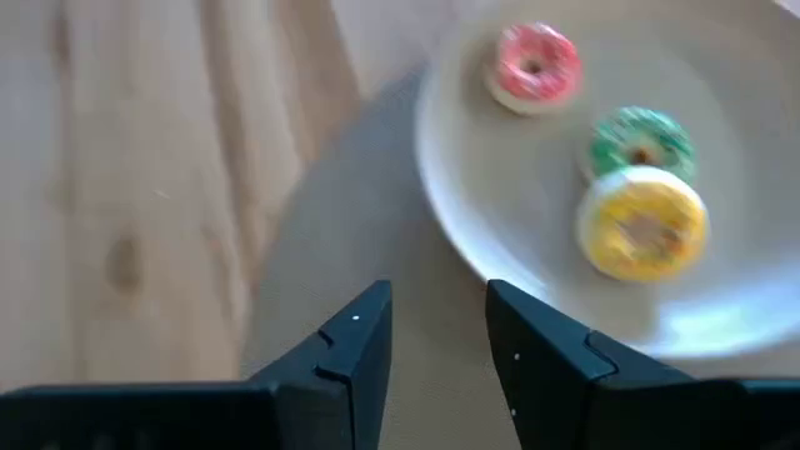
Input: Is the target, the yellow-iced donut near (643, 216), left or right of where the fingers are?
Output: Right!
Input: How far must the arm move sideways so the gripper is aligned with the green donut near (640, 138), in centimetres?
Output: It's 10 centimetres right.
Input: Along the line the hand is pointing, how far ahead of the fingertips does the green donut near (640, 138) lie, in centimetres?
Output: Looks like 9 centimetres.
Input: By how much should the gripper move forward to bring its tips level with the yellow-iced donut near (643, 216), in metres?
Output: 0.06 metres along the approach axis.
